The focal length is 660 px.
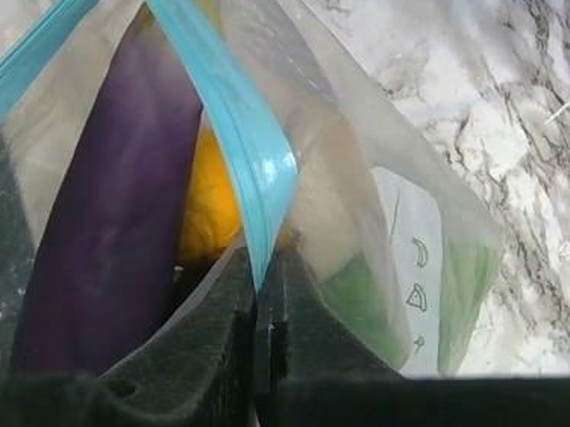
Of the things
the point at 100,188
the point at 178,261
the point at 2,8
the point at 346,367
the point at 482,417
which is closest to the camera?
the point at 482,417

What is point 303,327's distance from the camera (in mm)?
96

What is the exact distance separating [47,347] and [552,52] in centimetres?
30.9

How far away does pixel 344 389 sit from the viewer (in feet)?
0.113

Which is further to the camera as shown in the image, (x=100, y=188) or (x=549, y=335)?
(x=549, y=335)

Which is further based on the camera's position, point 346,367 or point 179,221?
point 179,221

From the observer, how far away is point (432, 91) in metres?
0.364

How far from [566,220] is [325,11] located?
17.9cm

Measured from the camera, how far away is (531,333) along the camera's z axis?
0.361 meters

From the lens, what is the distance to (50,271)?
0.675ft

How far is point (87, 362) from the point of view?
8.21 inches

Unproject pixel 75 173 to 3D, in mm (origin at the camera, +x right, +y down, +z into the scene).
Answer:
(-65, -13, 203)

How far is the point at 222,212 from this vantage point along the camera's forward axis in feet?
0.726

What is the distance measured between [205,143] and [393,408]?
0.188 m

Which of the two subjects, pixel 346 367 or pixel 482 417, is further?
pixel 346 367

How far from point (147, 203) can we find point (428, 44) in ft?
0.730

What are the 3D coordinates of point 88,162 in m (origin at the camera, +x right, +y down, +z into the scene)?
(-0.060, -0.016, 0.201)

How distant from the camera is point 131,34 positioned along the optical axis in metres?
0.197

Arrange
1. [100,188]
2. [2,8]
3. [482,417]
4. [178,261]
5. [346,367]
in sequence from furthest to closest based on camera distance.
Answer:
[2,8], [178,261], [100,188], [346,367], [482,417]

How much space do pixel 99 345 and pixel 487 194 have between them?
23.6cm

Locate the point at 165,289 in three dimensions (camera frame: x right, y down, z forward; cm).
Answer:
(-3.9, 2.5, 21.9)

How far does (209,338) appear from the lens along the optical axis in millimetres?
92

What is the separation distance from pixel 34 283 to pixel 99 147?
49 millimetres
